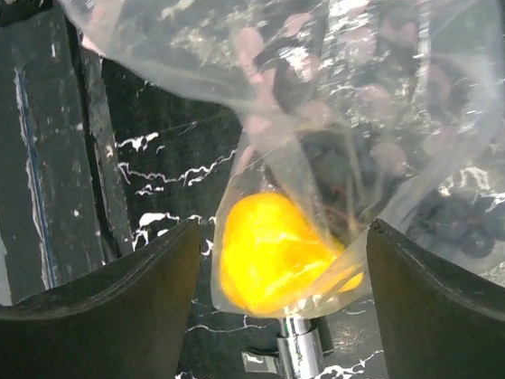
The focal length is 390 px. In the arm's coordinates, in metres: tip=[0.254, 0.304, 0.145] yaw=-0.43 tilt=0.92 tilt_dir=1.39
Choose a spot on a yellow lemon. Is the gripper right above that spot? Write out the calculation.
Yellow lemon: pixel (276, 255)
Spot straight below the gripper: (336, 205)
Gap right in the image ~ -0.025 m
Gap up in the image ~ -0.026 m
Image right, in the arm's axes = (cos(yaw), sin(yaw)) = (cos(-0.43), sin(-0.43)) = (0.909, -0.417)
Image up, in the arm's axes = (-sin(yaw), cos(yaw)) = (0.417, 0.909)
Move = gap right * image right + gap up * image up = -0.025 * (0.909, -0.417) + (-0.026) * (0.417, 0.909) = (-0.034, -0.013) m
Goal = tip + move = (0.254, 0.304) + (-0.034, -0.013) = (0.220, 0.291) m
Length of the move = sqrt((-0.034)**2 + (-0.013)**2) = 0.036 m
Lined up (within 0.02 m)? 0.036 >= 0.02, so no
